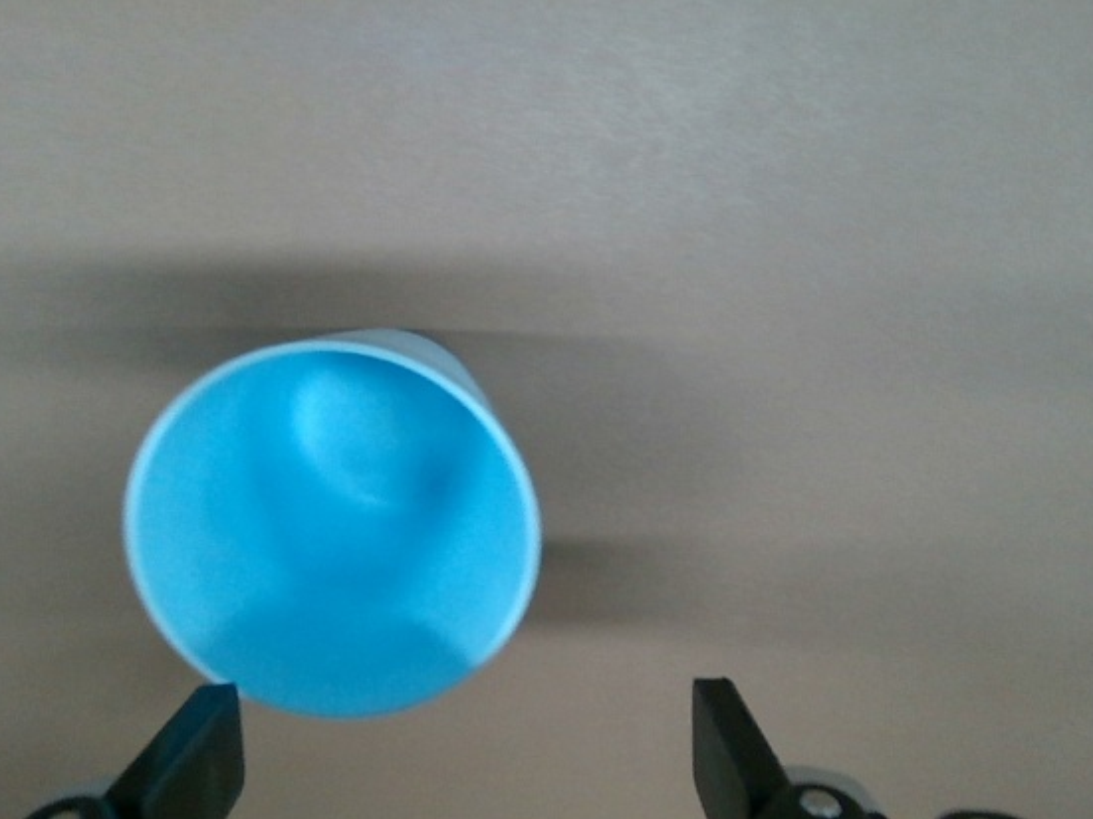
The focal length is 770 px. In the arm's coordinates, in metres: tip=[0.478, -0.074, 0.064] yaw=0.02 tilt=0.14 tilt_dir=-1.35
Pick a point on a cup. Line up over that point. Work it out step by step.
Cup: at (332, 536)
Spot straight below the gripper: (476, 555)
Offset right in the picture ~ -0.039 m
Offset up in the picture ~ 0.015 m
Picture right, in the arm's axes = (cos(yaw), sin(yaw)) = (cos(0.02), sin(0.02)) = (1.000, 0.020)
Picture up, in the arm's axes = (-sin(yaw), cos(yaw)) = (-0.020, 1.000)
Move = offset right * picture right + offset up * picture up = -0.039 * (1.000, 0.020) + 0.015 * (-0.020, 1.000) = (-0.039, 0.014) m
New position = tip + move = (0.478, -0.074) + (-0.039, 0.014) = (0.439, -0.060) m
Distance to move = sqrt((-0.039)**2 + 0.014**2) = 0.041 m
Lined up already (within 0.02 m)? 0.041 >= 0.02, so no
